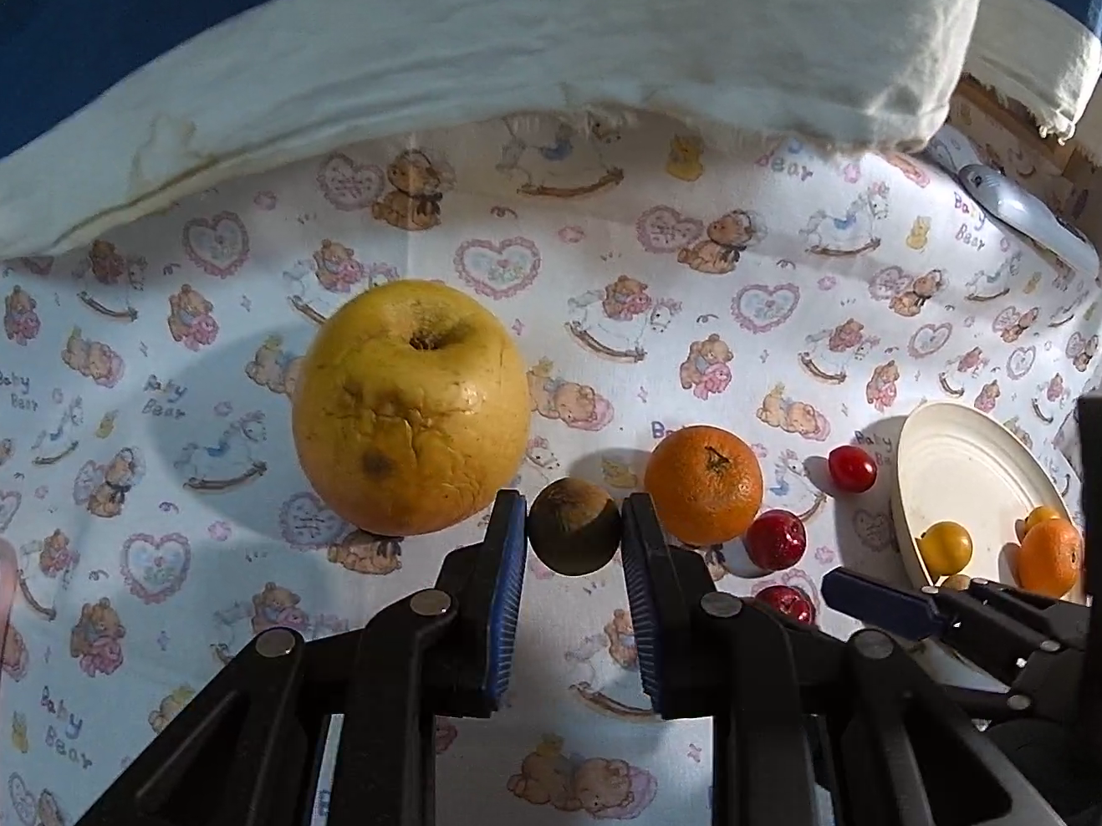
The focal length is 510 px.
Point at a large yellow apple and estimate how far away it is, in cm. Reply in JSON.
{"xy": [412, 405], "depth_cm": 14.3}
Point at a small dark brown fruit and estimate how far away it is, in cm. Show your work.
Pixel: (575, 527)
Opposite edges: (539, 493), (609, 562)
Size in the image = sqrt((609 - 539)^2 + (562 - 493)^2) = 98 px
True size: about 2.4 cm
Depth = focal length * true size / size in the image = 510 * 2.4 / 98 = 12.5 cm
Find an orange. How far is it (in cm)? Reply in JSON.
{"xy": [702, 482], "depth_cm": 18.7}
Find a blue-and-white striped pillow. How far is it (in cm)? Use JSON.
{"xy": [446, 0], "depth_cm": 9.1}
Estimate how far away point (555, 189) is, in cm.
18.9
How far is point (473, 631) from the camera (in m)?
0.07
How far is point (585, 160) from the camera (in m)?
0.18
